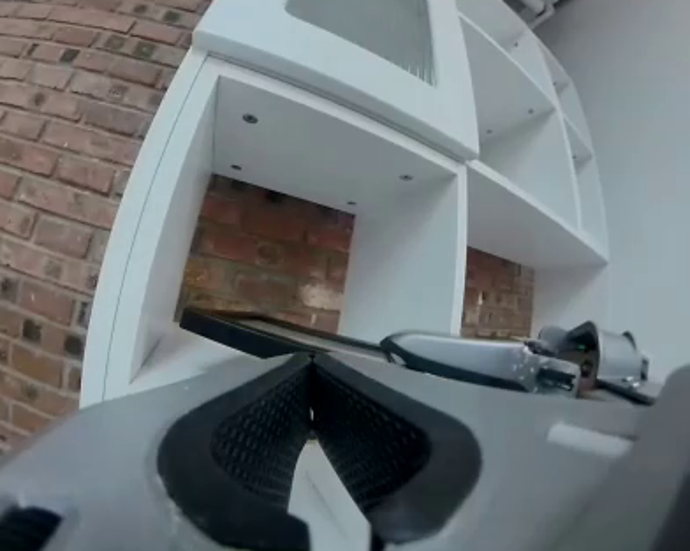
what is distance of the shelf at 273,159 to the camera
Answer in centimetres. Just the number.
28.8
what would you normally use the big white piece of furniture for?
it's normally used for storing or displaying things like books and ornaments.
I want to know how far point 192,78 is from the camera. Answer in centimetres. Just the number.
14.1
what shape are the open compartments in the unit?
roughly rectangular boxes
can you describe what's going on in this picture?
a gripper with black textured pads is in the foreground, facing a tall white unit with open compartments. there's brickwork on the left and showing through the back of the unit, and a plain pale wall on the right. a flat dark-edged object and some silvery metal parts are just beyond the gripper.
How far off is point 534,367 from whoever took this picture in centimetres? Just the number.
13.4
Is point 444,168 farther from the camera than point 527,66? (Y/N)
N
